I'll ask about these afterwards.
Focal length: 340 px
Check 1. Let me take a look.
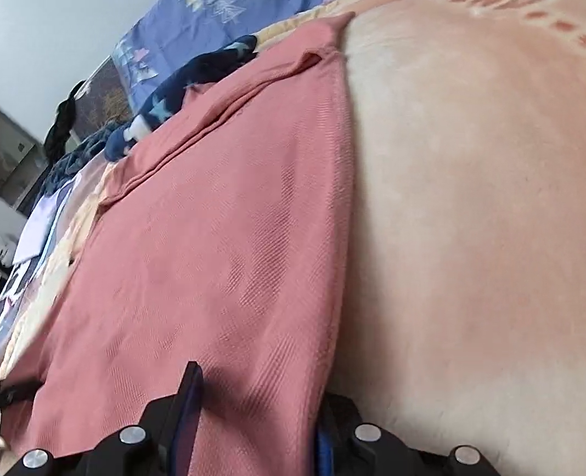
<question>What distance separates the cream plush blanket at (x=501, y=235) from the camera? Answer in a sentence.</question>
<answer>From the look of it, the cream plush blanket at (x=501, y=235) is 8.4cm from the camera.</answer>
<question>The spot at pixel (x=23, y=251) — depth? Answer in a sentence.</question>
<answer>Relative to the camera, the spot at pixel (x=23, y=251) sits at a depth of 92.3cm.</answer>
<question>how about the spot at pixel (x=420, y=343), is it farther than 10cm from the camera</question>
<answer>No</answer>
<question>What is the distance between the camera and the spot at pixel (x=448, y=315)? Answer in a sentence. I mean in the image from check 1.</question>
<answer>Relative to the camera, the spot at pixel (x=448, y=315) sits at a depth of 8.1cm.</answer>
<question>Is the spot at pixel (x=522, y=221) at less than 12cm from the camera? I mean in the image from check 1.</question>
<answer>Yes</answer>
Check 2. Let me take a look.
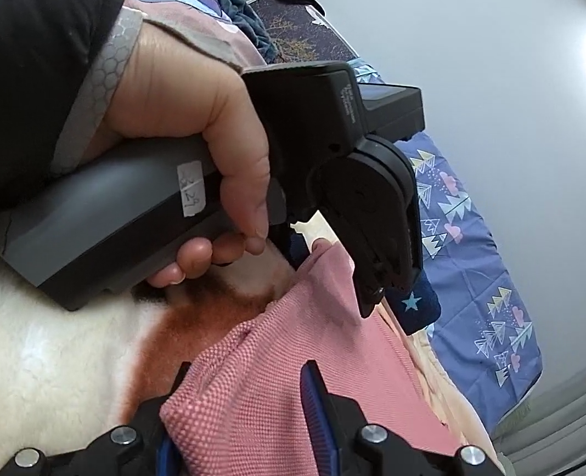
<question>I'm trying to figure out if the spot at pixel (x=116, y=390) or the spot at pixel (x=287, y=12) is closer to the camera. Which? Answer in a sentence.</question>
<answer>Measured from the camera, the closer of the spot at pixel (x=116, y=390) and the spot at pixel (x=287, y=12) is the spot at pixel (x=116, y=390).</answer>
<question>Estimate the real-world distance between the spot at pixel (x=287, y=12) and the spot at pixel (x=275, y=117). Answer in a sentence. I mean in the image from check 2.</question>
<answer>Measured point to point, the spot at pixel (x=287, y=12) and the spot at pixel (x=275, y=117) are 139.1cm apart.</answer>
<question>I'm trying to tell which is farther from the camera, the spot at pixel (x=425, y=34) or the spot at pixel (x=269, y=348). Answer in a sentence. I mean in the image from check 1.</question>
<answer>Ranking the spot at pixel (x=425, y=34) and the spot at pixel (x=269, y=348) by depth, the farther comes out as the spot at pixel (x=425, y=34).</answer>
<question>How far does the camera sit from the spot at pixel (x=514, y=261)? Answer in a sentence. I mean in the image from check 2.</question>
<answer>The spot at pixel (x=514, y=261) is at a depth of 119.5cm.</answer>
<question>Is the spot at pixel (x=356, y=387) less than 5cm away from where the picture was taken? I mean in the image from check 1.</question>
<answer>No</answer>
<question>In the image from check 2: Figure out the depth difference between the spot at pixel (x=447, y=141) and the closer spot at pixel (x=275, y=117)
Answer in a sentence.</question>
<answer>The front-to-back separation from the spot at pixel (x=275, y=117) back to the spot at pixel (x=447, y=141) is 109.8cm.</answer>
